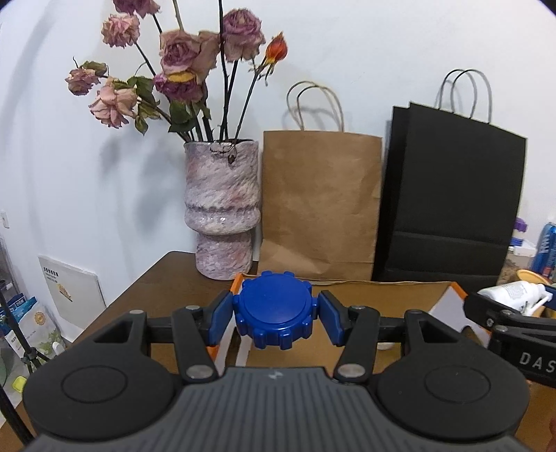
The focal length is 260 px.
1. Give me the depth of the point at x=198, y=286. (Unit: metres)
~0.425 m.
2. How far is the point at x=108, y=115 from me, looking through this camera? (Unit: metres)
~0.266 m.
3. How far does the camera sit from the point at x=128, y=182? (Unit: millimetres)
~539 mm.
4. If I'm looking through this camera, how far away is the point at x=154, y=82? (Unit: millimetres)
~255 mm.
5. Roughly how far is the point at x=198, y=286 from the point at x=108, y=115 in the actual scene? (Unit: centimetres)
~30.8 cm.
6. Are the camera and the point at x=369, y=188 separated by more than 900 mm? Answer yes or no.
No.
